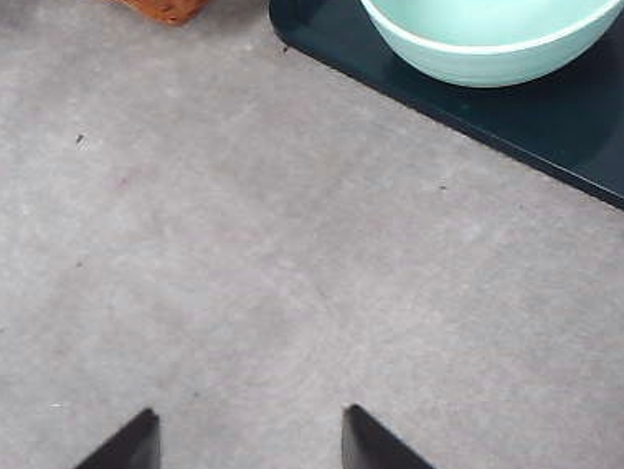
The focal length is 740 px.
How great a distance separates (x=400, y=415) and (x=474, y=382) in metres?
0.032

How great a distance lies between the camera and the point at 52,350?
1.134 feet

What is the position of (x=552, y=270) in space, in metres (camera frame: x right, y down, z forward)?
(0.098, 0.015, 0.314)

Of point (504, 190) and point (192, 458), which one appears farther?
point (504, 190)

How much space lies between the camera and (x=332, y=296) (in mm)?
328

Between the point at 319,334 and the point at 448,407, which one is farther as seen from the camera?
the point at 319,334

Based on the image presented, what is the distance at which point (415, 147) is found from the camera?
353 millimetres

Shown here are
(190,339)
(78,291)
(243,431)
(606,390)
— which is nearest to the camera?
(606,390)

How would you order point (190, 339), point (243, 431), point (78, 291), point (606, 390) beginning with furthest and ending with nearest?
point (78, 291), point (190, 339), point (243, 431), point (606, 390)

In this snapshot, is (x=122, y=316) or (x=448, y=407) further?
(x=122, y=316)

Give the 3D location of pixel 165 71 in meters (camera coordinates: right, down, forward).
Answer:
(-0.080, -0.090, 0.406)

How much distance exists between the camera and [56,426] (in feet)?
1.077

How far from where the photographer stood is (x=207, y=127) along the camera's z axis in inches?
15.10

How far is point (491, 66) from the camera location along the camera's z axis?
1.014ft

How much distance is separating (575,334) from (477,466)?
2.54 inches

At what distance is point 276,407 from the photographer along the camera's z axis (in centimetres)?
31.1

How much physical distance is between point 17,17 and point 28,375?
23.5cm

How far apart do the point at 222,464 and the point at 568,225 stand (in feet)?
0.575

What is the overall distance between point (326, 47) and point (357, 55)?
0.017m

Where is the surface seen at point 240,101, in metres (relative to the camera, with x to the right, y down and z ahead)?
(-0.037, -0.069, 0.386)

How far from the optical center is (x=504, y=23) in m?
0.368

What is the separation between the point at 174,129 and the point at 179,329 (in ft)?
0.368

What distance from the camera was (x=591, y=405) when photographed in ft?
0.947
